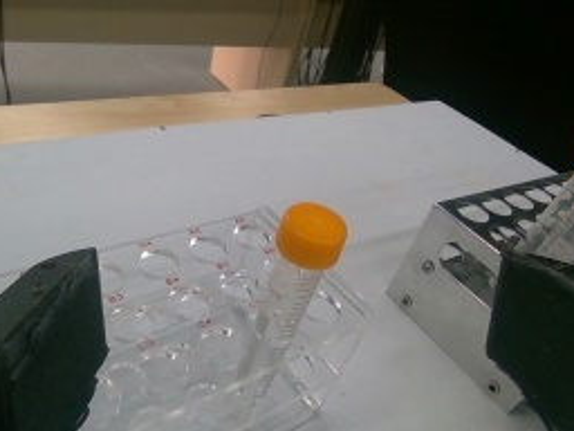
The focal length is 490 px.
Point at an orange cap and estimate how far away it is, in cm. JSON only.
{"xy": [310, 236], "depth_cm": 14.7}
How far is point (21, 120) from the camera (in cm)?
43.0
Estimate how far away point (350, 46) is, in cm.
147.7
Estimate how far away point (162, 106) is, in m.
0.507
